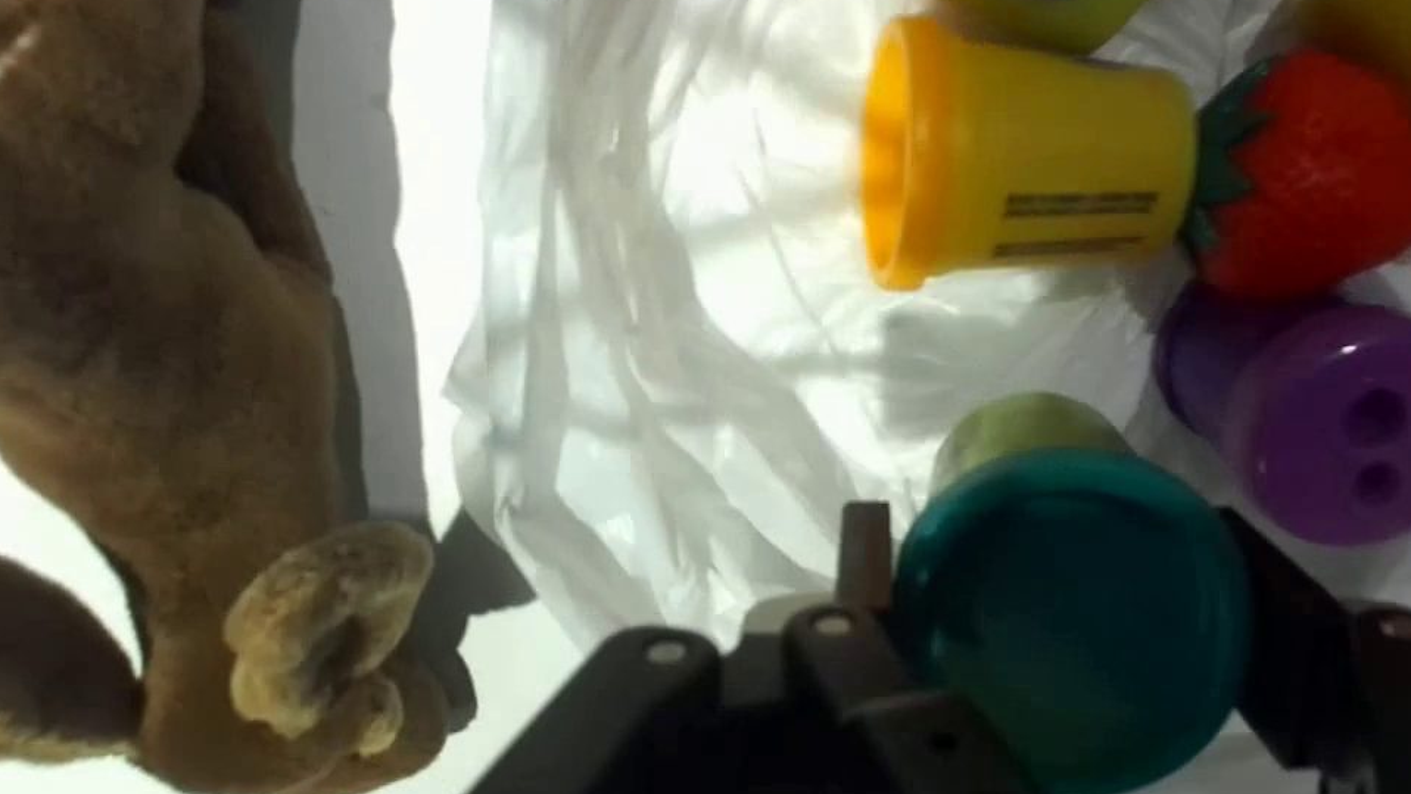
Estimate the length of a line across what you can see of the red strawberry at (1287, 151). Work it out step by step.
True size ≈ 4.3 cm
Edges: (1250, 68), (1344, 278)
Size in pixels = √((1344 - 1250)² + (278 - 68)²) = 230 px
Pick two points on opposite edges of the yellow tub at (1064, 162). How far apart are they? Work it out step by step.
True size ≈ 6.7 cm
Edges: (860, 153), (1196, 153)
Size in pixels = 1196 - 860 = 336 px
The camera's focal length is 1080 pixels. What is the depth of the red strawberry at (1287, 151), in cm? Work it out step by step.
Depth = focal length · true size / size in pixels = 1080 · 4.3 / 230 = 20.2 cm
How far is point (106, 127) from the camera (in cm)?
16.3
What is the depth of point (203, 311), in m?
0.188
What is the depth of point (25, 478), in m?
0.194
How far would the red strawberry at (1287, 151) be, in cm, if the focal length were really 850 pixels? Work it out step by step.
Depth = focal length · true size / size in pixels = 850 · 4.3 / 230 = 15.9 cm
